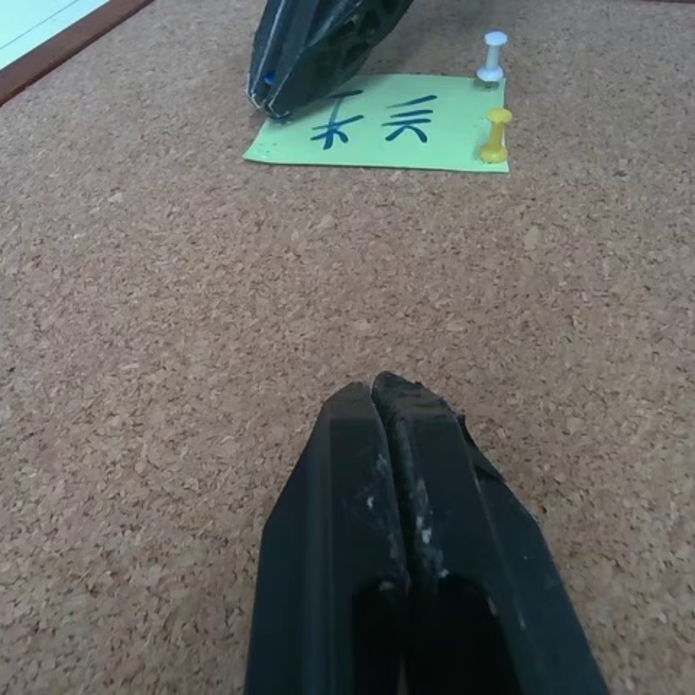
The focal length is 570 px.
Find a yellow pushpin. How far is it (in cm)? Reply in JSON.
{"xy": [494, 152], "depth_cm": 15.1}
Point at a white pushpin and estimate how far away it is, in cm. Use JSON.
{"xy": [491, 73], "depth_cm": 17.1}
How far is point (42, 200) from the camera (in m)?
0.160
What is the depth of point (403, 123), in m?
0.167
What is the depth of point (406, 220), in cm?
14.0
